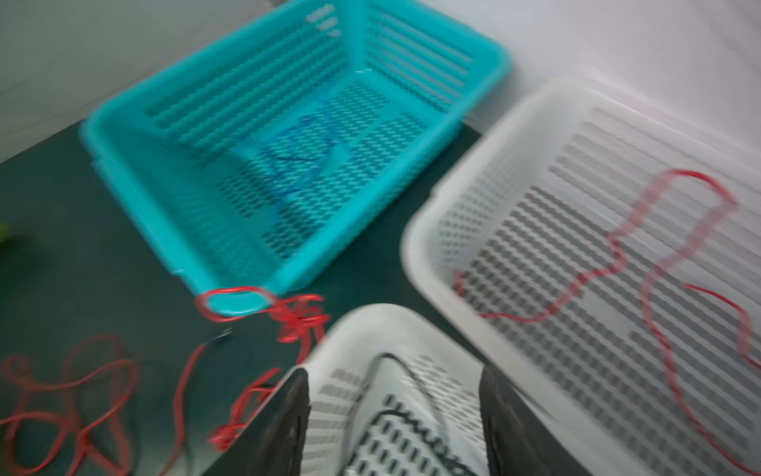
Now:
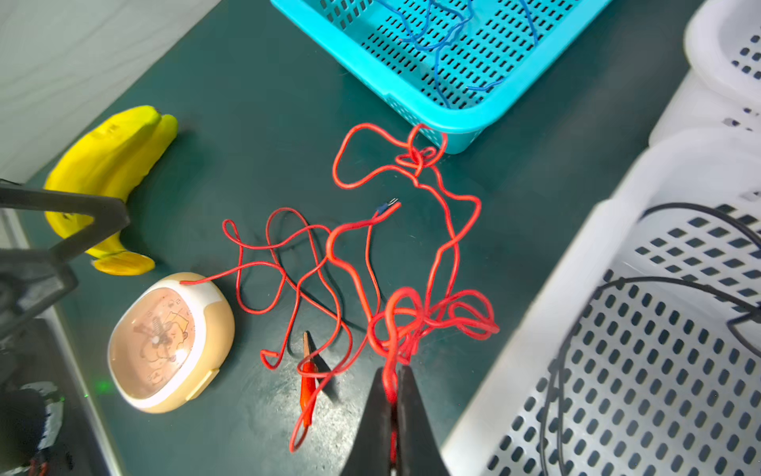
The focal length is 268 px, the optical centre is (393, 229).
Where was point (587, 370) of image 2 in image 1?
out of view
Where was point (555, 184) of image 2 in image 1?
hidden
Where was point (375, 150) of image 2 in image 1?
hidden
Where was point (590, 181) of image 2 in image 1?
hidden
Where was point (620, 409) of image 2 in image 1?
out of view
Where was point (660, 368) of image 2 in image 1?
out of view
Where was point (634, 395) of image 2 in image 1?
out of view
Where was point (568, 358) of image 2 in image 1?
out of view
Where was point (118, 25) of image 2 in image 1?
out of view
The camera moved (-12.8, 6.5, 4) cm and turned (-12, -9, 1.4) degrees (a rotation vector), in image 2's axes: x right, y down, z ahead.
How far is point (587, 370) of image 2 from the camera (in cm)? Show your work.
In image 1: out of view, so can't triangulate
Depth ≈ 19.7 cm
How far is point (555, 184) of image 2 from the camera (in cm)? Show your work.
In image 1: hidden, so can't triangulate
Depth ≈ 24.1 cm
